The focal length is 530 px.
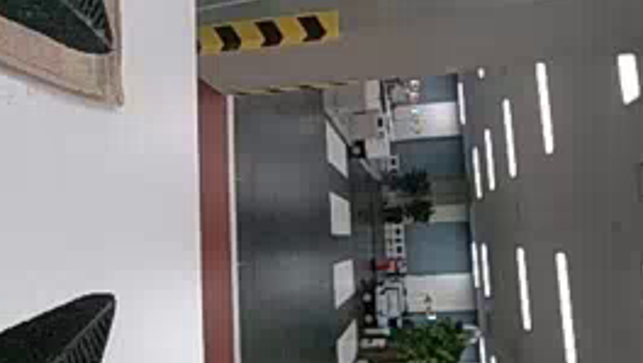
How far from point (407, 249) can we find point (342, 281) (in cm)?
325.5

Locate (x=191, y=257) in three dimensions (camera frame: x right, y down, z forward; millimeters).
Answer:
(-151, 87, 613)

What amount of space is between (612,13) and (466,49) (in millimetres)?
625

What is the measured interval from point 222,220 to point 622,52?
2.282 m

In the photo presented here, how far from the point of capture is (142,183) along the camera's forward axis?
1.687 ft

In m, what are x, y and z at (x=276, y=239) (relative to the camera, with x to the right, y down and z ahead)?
(-0.352, 0.454, 4.133)

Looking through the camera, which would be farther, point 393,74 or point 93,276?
point 393,74

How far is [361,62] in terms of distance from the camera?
2626mm

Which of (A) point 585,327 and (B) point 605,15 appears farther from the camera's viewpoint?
(A) point 585,327

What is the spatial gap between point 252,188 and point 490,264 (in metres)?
6.604

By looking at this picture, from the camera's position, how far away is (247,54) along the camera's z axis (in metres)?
2.459

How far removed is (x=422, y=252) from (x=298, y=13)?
8.483 meters

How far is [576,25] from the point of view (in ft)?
7.571

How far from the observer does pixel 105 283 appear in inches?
17.48

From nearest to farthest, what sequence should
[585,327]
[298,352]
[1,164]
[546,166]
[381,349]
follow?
[1,164] < [298,352] < [585,327] < [546,166] < [381,349]

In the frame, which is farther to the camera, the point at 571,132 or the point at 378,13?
the point at 571,132

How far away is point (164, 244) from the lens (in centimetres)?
55.1

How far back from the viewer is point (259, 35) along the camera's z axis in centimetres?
228.3

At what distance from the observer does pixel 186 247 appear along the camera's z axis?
0.605m

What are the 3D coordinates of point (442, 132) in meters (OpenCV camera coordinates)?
(2.347, -0.952, 10.328)

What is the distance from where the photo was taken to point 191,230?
617 mm

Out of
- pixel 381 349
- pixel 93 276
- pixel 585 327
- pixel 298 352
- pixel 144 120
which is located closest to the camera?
pixel 93 276

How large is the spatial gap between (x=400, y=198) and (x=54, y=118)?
10169mm
